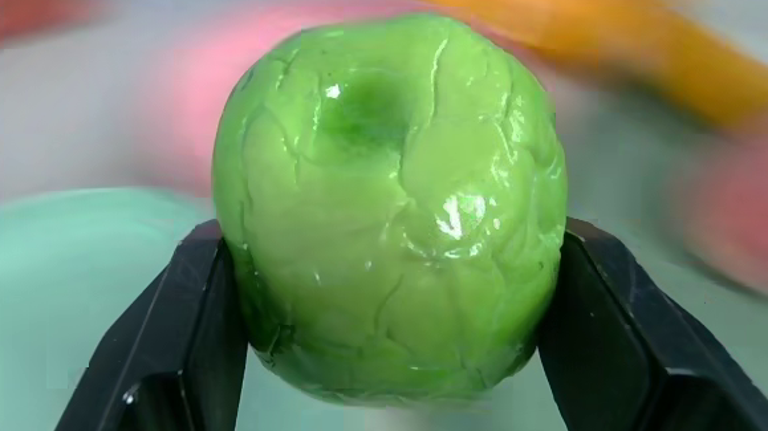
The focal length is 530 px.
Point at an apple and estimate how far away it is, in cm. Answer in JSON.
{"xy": [389, 177], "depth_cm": 6.7}
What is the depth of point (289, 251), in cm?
6.9
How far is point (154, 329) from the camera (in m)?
0.064
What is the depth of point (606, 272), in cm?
7.1
